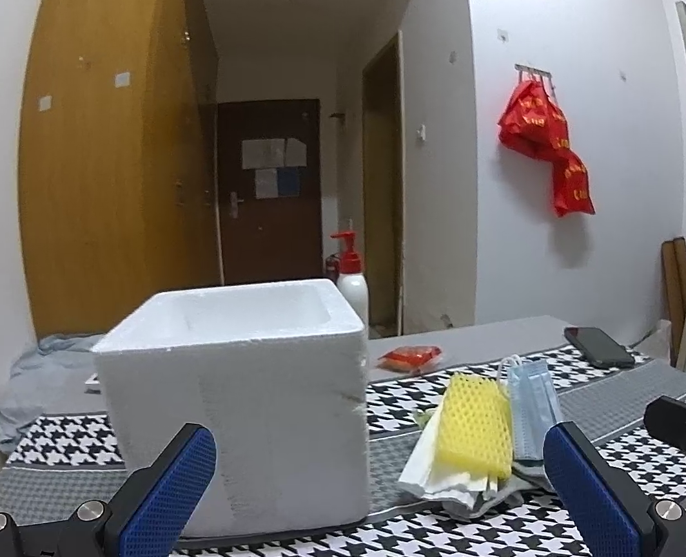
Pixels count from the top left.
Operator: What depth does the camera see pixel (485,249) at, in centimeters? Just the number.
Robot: 152.7
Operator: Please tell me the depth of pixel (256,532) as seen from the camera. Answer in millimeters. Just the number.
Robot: 253
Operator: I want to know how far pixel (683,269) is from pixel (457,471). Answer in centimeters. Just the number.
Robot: 244.7
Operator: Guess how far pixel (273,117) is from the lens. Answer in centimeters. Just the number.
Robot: 376.5
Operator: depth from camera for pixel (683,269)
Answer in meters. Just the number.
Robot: 1.740
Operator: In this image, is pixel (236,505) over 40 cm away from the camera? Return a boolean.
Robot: False
